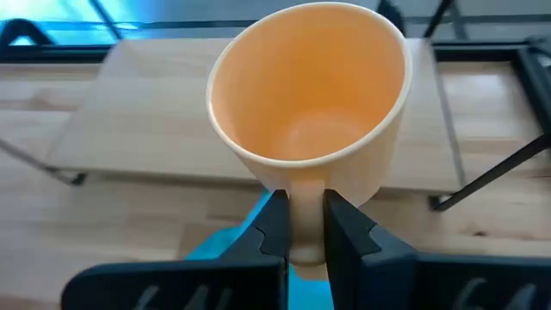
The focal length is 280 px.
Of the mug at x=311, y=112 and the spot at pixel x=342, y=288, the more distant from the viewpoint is the mug at x=311, y=112.
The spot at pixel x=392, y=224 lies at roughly 0.272 meters from the camera.
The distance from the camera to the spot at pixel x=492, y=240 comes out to 0.256 meters.
